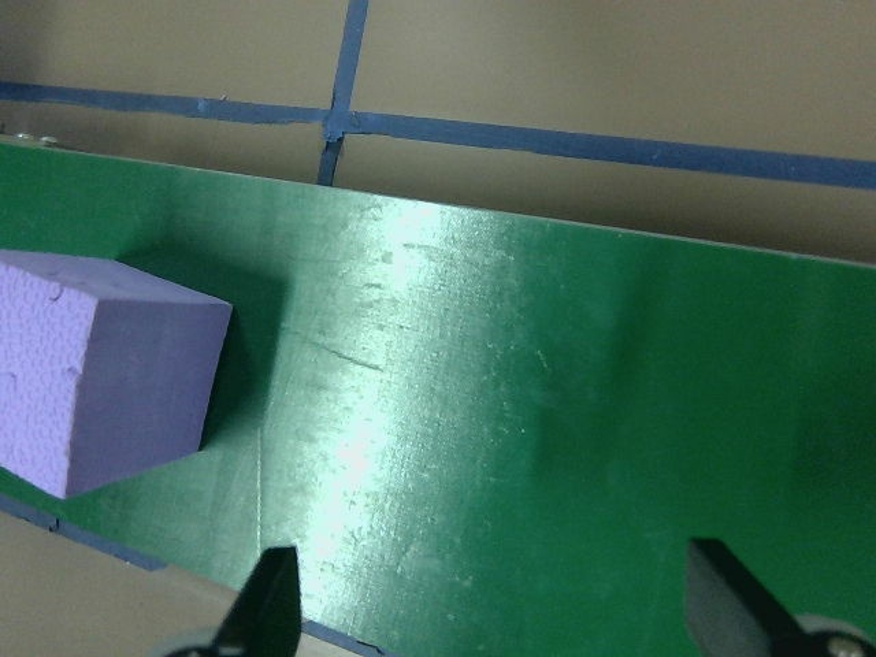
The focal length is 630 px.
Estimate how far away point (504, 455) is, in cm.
20.0
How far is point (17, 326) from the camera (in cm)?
20.1
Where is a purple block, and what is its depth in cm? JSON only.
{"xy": [111, 348], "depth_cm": 19.7}
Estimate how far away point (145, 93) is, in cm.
32.8
